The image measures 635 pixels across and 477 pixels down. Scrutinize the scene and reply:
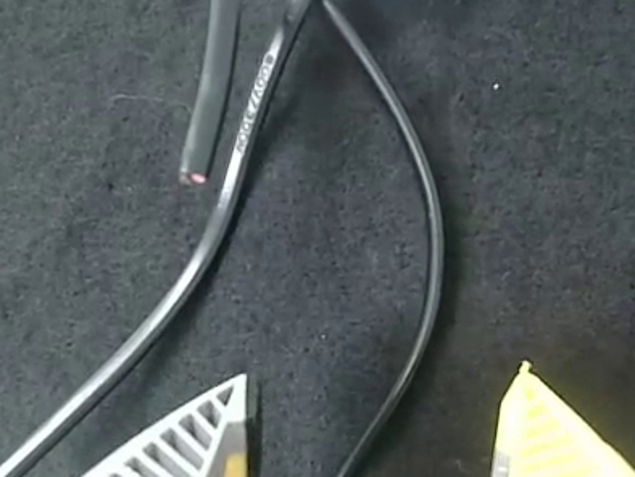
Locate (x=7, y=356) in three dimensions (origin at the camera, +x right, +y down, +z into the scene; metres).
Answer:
(-0.067, 0.026, 0.156)

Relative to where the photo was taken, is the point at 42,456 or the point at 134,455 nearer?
the point at 134,455

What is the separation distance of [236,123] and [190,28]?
0.078ft

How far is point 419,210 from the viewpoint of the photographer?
0.144 meters

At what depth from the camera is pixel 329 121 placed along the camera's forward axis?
0.150m

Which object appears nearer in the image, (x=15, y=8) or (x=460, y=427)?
(x=460, y=427)

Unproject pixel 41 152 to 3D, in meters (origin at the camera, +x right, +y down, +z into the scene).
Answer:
(-0.061, -0.019, 0.161)

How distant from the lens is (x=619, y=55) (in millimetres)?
142

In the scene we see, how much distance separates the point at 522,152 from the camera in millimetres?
142

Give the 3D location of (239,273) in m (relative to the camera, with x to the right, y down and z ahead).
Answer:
(-0.016, 0.007, 0.149)

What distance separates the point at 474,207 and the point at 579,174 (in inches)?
0.78

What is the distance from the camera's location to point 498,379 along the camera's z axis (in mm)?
138

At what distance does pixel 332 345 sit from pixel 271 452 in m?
0.024

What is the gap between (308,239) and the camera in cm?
14.7

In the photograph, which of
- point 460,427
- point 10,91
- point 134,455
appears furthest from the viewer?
point 10,91

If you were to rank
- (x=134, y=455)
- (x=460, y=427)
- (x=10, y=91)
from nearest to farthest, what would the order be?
(x=134, y=455) < (x=460, y=427) < (x=10, y=91)

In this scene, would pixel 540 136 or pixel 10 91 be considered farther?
pixel 10 91

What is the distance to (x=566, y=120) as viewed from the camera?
14.2cm

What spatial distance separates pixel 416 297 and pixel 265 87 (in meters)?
0.051

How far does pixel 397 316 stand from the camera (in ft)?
0.467

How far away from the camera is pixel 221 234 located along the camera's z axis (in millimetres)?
150

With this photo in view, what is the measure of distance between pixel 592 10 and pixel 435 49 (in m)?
0.029
